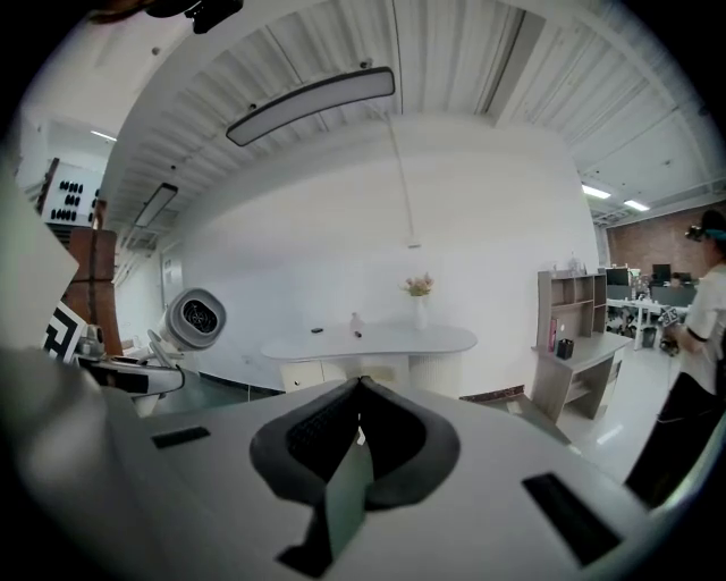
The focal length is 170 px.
The spot at pixel (390,173) is at a depth of one hundred seventeen centimetres.
The spot at pixel (382,281) is at a depth of one hundred twenty-two centimetres.
The spot at pixel (382,305) is at a depth of one hundred twenty-two centimetres.
The spot at pixel (391,142) is at a depth of one hundred fifteen centimetres.
The spot at pixel (337,289) is at a depth of one hundred twenty-nine centimetres.
The spot at pixel (378,221) is at a depth of one hundred twenty-one centimetres.
